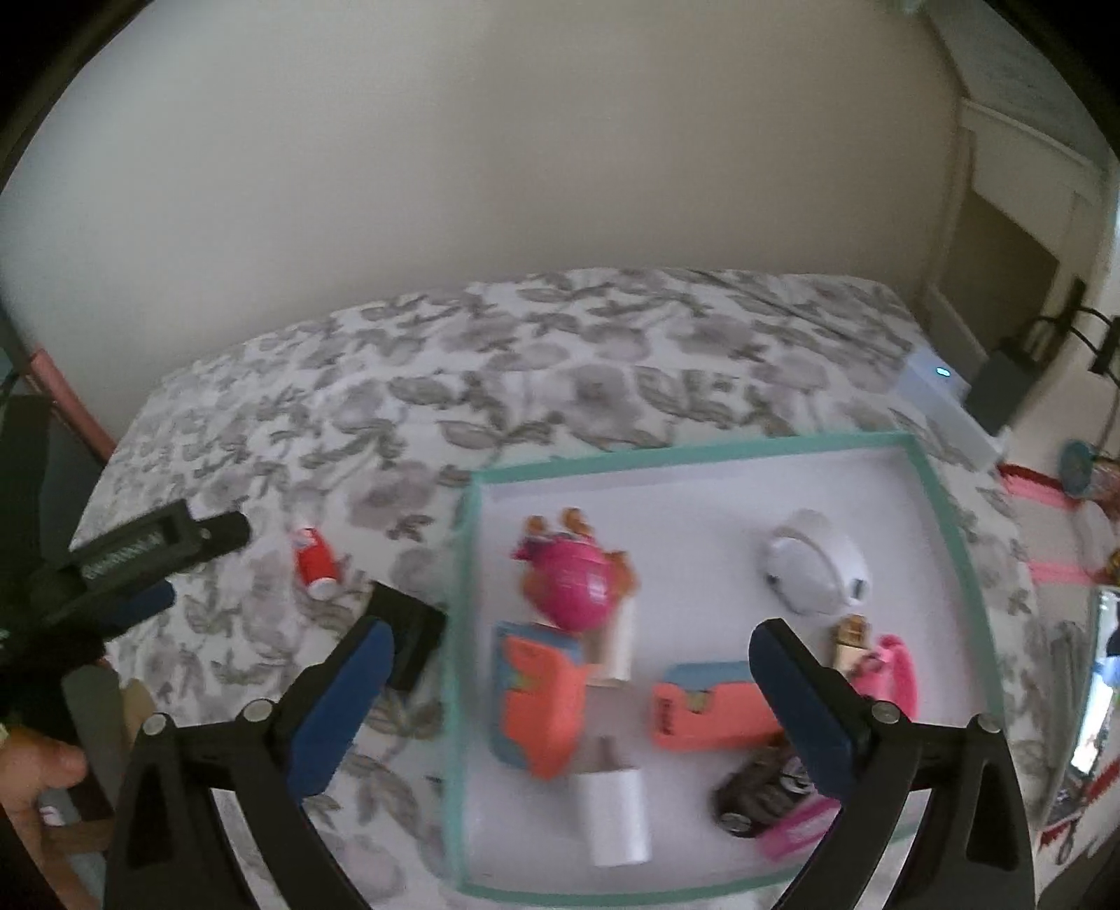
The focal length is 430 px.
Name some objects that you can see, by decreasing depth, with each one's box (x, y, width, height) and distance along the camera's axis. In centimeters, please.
1. red and white bottle: [292, 524, 48, 77], 24.9 cm
2. white tray with teal rim: [444, 433, 558, 473], 24.2 cm
3. black plastic object: [367, 585, 79, 111], 20.9 cm
4. orange and blue box: [652, 662, 129, 89], 17.0 cm
5. pink round toy: [513, 509, 124, 125], 16.8 cm
6. orange and blue box: [491, 622, 99, 158], 16.0 cm

